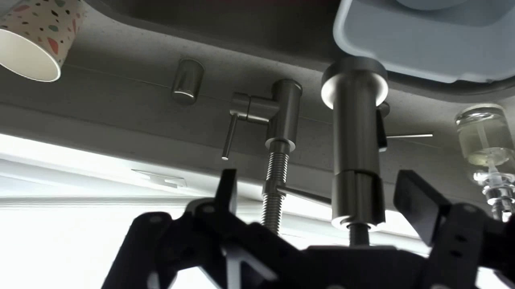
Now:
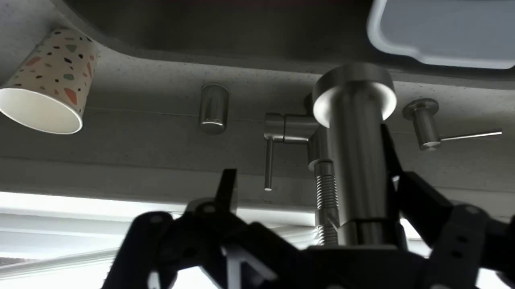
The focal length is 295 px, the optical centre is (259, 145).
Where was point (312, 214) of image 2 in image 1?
[261, 187]
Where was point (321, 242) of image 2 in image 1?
[263, 209]
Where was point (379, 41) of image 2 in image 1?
[342, 42]
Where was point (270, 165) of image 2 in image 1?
[231, 138]
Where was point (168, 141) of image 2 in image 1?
[142, 107]
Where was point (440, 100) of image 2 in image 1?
[391, 103]
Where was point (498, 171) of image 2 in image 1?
[435, 175]
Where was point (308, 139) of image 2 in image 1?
[268, 120]
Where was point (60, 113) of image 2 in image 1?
[41, 61]
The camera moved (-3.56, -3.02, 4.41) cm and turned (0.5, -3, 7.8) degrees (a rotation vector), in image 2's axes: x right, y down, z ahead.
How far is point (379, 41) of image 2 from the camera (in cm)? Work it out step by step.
Same point in image 1: (342, 42)
Lens distortion: small
Without the rotation = (342, 42) rotated by (-0.5, 3, -7.8) degrees = (344, 32)
Shift in x = 344 - 379 = -35 px
Pixels from centre = 344 - 259 = 85 px
Depth = (focal length × move right - pixels from centre × move ahead) / shift = (295 × (-3.56) - 85 × 4.41) / (-35) = (-1050.2 - 374.85) / (-35) = -1425.05 / (-35) = 40.7 cm
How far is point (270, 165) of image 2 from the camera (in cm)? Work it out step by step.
Same point in image 1: (231, 138)
Lens distortion: small
Without the rotation = (231, 138) rotated by (-0.5, 3, -7.8) degrees = (246, 143)
Shift in x = 246 - 270 = -24 px
Pixels from centre = 246 - 259 = -13 px
Depth = (focal length × move right - pixels from centre × move ahead) / shift = (295 × (-3.56) - (-13) × 4.41) / (-24) = (-1050.2 - (-57.33)) / (-24) = -992.87 / (-24) = 41.4 cm
